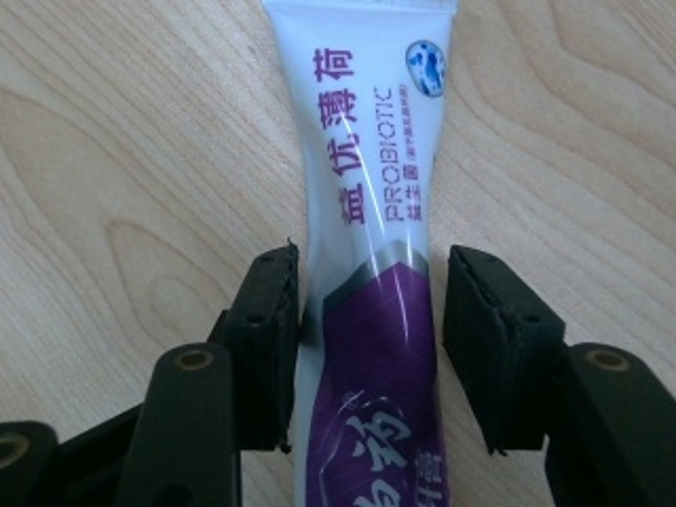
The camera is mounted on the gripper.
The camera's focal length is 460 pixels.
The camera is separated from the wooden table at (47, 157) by 12.6 centimetres.
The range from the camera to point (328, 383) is 9.9 centimetres.
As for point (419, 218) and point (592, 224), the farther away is point (592, 224).
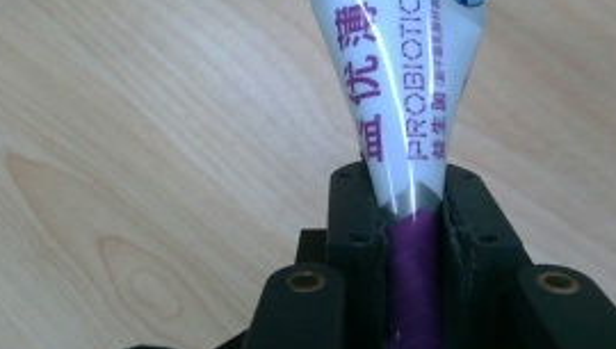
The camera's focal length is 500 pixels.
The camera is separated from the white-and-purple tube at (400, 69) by 8.2 centimetres.
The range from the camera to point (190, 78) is 22.0 centimetres.
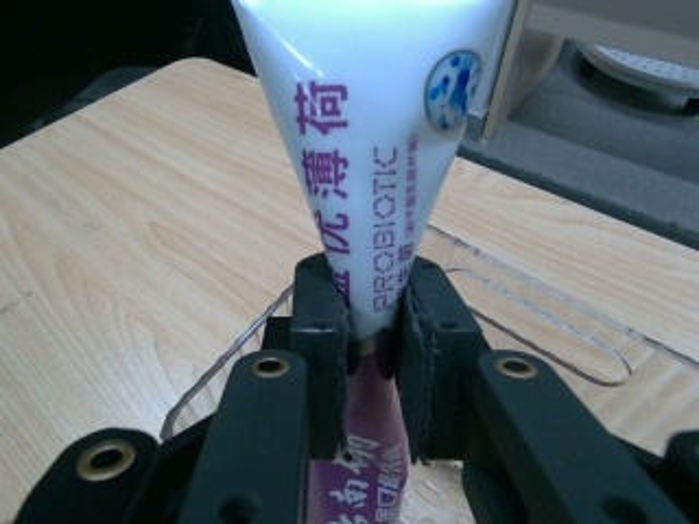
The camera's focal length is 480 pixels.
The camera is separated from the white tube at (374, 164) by 7.3 centimetres.
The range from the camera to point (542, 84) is 157.4 centimetres.
